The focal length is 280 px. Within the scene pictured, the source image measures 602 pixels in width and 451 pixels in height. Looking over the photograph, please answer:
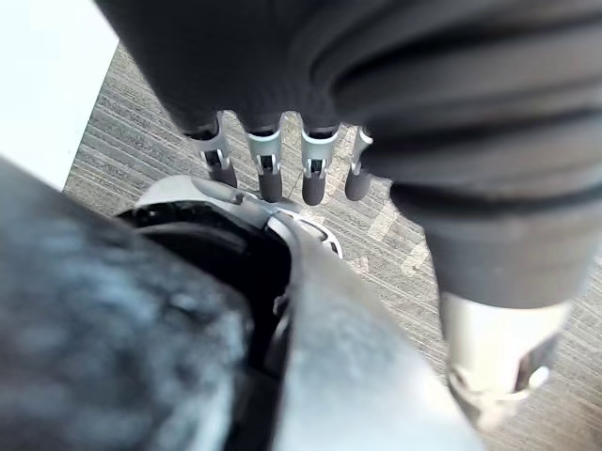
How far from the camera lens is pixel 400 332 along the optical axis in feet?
0.215

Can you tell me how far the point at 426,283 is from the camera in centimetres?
71.9

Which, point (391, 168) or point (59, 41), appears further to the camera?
point (59, 41)

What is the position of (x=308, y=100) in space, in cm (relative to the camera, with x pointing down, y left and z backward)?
(-3.5, 0.0, -7.4)

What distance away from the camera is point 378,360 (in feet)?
0.165

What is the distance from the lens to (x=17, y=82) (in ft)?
1.257

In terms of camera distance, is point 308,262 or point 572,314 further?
point 572,314

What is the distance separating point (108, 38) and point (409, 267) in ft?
2.495

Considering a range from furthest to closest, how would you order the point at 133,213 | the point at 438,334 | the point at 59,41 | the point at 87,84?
the point at 438,334 → the point at 87,84 → the point at 59,41 → the point at 133,213

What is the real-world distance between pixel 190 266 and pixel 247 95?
0.049 m

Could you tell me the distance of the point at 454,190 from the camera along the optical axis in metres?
0.061

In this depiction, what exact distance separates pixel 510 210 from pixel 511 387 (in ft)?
0.204

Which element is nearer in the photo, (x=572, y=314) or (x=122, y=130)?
(x=122, y=130)

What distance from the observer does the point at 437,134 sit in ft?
0.182

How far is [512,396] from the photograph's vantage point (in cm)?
8.9

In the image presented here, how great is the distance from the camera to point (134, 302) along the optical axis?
5.7 cm

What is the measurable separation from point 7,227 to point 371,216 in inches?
25.88

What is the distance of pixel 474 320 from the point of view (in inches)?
2.88

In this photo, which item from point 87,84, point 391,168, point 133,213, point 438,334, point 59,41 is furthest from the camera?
point 438,334

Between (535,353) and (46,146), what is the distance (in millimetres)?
694

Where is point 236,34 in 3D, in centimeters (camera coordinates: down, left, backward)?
(-3.8, 1.4, -5.4)

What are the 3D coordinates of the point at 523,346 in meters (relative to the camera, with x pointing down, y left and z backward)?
(0.030, -0.057, -0.075)

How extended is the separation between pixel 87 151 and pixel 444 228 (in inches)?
27.62
